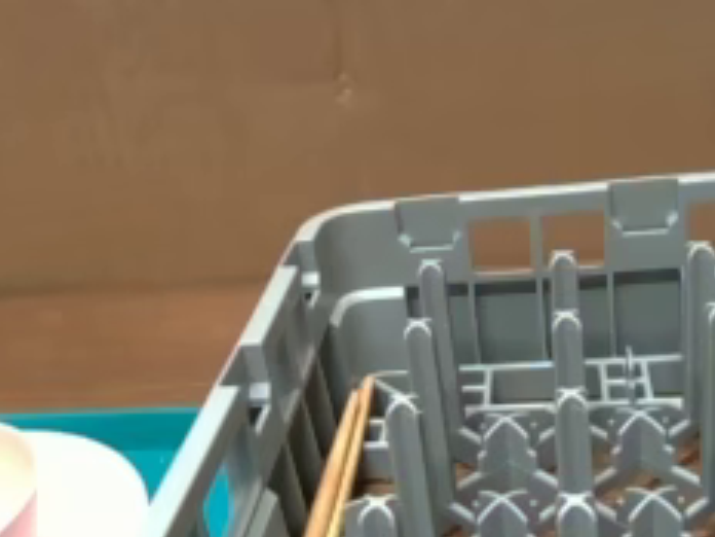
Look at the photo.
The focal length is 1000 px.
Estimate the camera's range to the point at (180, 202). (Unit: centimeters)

64.7 centimeters or so.

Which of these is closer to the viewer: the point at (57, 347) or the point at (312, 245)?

It looks like the point at (312, 245) is nearer.

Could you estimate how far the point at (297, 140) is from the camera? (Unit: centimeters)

It's 61.6 centimeters away.

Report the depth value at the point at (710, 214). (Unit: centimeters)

46.2 centimeters from the camera.

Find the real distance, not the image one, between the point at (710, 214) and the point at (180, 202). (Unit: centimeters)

About 33.3 centimeters apart.

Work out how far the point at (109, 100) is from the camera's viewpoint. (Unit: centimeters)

62.7 centimeters, roughly.

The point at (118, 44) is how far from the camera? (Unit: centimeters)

Close to 61.2 centimeters.

